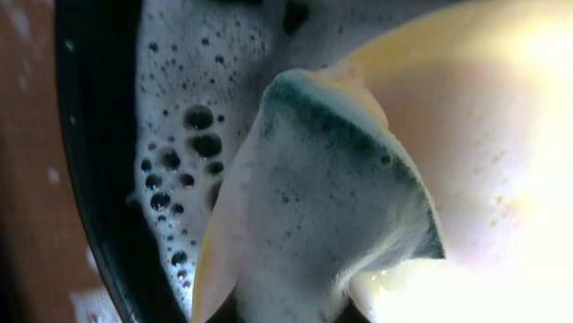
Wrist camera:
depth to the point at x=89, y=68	10 cm.
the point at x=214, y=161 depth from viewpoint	11 cm.
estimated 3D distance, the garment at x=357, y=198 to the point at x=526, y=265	No garment visible.
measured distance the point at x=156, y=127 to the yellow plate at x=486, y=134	12 cm.
